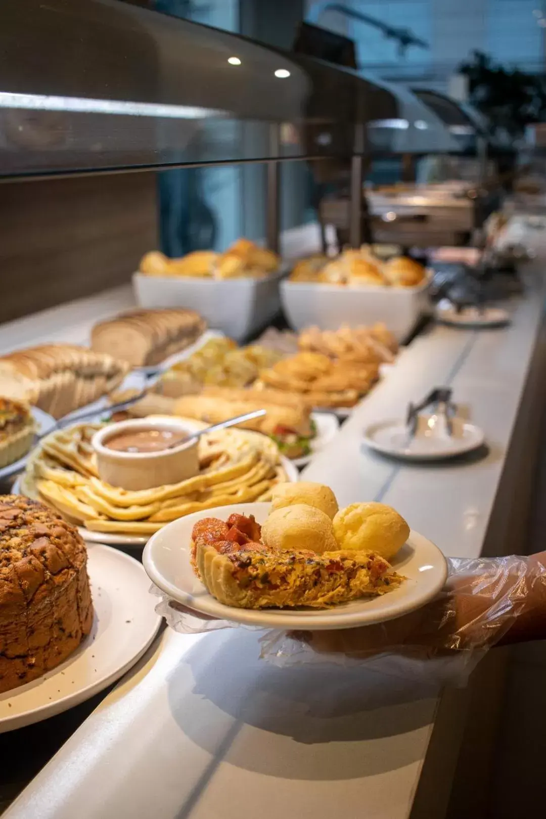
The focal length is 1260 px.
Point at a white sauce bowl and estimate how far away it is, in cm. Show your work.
Location: (146, 461)
Edges: (96, 458), (197, 454)
Apparent size = √((197 - 96)² + (458 - 454)²) = 101 px
Actual size ≈ 10.6 cm
Depth = focal length · actual size / apparent size = 1260 · 10.6 / 101 = 132.2 cm
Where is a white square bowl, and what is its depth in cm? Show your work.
Location: (216, 299)
Edges: (133, 286), (280, 307)
Apparent size = √((280 - 133)² + (307 - 286)²) = 148 px
Actual size ≈ 24.2 cm
Depth = focal length · actual size / apparent size = 1260 · 24.2 / 148 = 206.0 cm
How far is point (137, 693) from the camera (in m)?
1.096
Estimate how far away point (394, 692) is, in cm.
110.3
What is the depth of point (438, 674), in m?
1.107
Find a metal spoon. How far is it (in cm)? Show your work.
Location: (223, 424)
Edges: (165, 446), (266, 410)
Apparent size = √((266 - 165)² + (446 - 410)²) = 107 px
Actual size ≈ 11.8 cm
Depth = focal length · actual size / apparent size = 1260 · 11.8 / 107 = 139.0 cm
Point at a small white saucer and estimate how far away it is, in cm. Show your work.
Location: (422, 441)
Edges: (364, 440), (483, 441)
Apparent size = √((483 - 364)² + (441 - 440)²) = 119 px
Actual size ≈ 14.8 cm
Depth = focal length · actual size / apparent size = 1260 · 14.8 / 119 = 156.7 cm
